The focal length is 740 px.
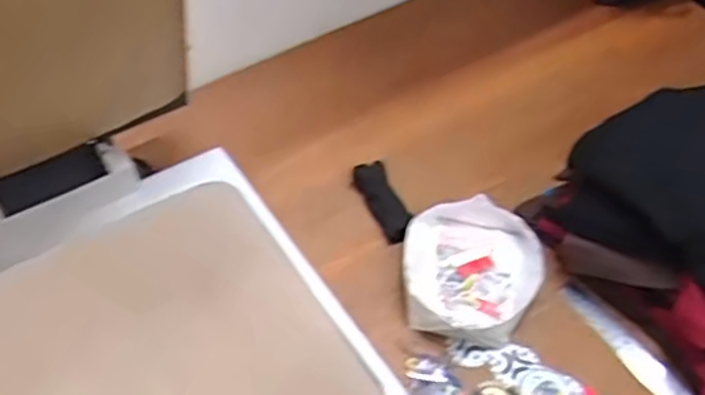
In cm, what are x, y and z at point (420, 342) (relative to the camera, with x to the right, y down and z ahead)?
(8.1, 17.3, 87.7)

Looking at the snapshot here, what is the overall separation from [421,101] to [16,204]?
61.6cm

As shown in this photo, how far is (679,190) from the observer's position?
1.185 m

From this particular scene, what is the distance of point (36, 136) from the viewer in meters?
0.901

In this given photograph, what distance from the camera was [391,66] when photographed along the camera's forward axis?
143.1 centimetres

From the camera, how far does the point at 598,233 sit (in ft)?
2.817

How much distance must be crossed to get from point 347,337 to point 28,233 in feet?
1.318

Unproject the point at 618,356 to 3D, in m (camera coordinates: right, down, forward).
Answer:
(0.316, 0.188, 0.876)

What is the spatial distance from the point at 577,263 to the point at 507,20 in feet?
2.118

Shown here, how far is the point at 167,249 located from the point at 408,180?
567 mm

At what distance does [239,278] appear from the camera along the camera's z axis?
2.645ft

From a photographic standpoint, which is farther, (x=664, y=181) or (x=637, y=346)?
(x=664, y=181)

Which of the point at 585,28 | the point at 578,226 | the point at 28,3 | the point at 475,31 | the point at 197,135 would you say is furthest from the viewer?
the point at 475,31

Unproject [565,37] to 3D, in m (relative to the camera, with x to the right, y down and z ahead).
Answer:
(0.361, -0.270, 1.248)

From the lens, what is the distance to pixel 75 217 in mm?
892

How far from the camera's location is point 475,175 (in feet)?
4.158

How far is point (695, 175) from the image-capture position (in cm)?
116.0

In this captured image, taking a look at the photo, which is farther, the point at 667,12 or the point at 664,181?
the point at 667,12

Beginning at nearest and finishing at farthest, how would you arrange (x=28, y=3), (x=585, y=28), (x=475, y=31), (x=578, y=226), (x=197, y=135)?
1. (x=28, y=3)
2. (x=578, y=226)
3. (x=197, y=135)
4. (x=585, y=28)
5. (x=475, y=31)

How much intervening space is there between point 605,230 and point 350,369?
1.108 ft

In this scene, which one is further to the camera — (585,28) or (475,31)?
(475,31)

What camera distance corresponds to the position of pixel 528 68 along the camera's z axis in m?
1.222

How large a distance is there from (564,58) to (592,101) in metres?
0.110
